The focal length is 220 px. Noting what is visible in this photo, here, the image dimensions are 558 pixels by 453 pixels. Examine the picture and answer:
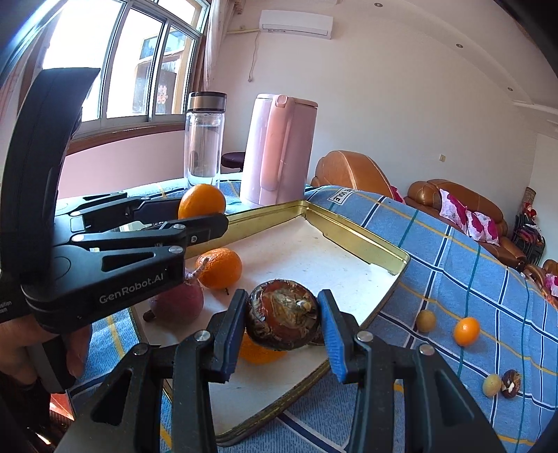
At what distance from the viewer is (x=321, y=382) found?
14.3 centimetres

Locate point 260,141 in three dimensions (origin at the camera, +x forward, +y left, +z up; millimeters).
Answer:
(359, 39, 179)

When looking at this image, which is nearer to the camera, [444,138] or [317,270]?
[317,270]

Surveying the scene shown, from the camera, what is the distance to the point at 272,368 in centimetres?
14.3

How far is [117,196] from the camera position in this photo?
0.135 metres

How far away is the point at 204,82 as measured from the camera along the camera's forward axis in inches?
64.02

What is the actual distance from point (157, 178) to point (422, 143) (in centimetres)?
284.9

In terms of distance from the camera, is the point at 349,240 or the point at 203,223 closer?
the point at 203,223

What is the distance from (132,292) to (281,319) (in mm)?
69

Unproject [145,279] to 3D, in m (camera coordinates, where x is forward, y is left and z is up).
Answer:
(0.075, 0.057, -0.017)

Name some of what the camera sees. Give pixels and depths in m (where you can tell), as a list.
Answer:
- tray (363, 244): 0.291 m
- partly hidden orange fruit (260, 352): 0.134 m
- brown chestnut (511, 383)
- kumquat (466, 331)

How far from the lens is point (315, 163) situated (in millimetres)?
2358

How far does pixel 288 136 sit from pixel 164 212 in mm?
231

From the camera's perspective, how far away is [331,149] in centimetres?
225.6

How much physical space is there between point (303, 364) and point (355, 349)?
98 mm

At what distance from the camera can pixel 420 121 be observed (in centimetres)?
189.8

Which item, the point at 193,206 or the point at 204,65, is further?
the point at 204,65

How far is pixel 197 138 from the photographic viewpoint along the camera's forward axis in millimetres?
290
